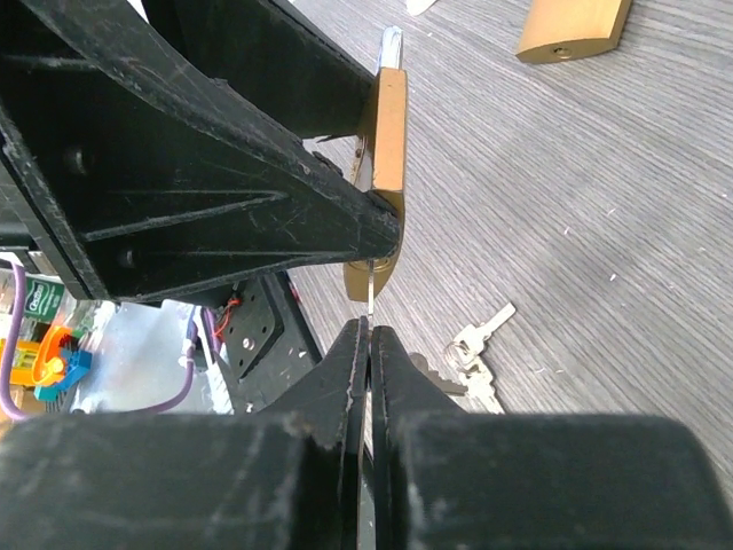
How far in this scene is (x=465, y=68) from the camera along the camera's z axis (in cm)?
32.8

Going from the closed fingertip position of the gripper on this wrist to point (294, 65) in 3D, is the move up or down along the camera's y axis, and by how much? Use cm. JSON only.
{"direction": "up", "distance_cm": 8.4}

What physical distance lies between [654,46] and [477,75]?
0.359 ft

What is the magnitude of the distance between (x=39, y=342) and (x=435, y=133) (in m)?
0.85

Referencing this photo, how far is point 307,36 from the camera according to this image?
0.15 meters

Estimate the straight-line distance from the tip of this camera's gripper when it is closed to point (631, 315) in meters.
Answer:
0.13

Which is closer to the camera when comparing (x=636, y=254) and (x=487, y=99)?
(x=636, y=254)

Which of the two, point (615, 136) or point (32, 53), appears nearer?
point (32, 53)

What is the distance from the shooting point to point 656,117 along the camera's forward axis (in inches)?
8.87

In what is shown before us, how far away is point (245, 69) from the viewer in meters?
0.16

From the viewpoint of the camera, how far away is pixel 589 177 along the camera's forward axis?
24.3cm

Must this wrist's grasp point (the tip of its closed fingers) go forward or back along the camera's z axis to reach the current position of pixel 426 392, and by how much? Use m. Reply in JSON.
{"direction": "back", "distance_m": 0.060}

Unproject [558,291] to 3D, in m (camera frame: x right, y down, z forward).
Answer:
(0.094, 0.008, 0.240)

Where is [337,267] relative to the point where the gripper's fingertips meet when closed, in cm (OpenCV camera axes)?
(-2.3, -2.3, 22.8)

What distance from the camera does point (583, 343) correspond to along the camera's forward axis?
0.23m

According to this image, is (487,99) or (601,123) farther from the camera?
(487,99)

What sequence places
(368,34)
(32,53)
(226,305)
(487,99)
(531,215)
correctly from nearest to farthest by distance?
1. (32,53)
2. (531,215)
3. (487,99)
4. (368,34)
5. (226,305)

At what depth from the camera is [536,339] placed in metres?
0.24

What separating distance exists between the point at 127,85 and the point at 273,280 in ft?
1.12

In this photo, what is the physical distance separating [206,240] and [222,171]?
0.02 meters

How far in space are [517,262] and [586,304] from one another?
45 mm

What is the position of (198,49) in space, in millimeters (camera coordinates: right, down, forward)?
(-52, -69, 154)

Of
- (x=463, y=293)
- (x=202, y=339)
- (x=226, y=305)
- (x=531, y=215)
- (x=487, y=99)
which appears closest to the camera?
(x=531, y=215)

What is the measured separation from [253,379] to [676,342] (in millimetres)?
316

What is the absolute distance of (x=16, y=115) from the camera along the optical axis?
92mm

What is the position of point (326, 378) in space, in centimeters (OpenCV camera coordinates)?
(-0.8, 2.0, 9.7)

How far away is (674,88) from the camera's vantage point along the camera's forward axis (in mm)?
223
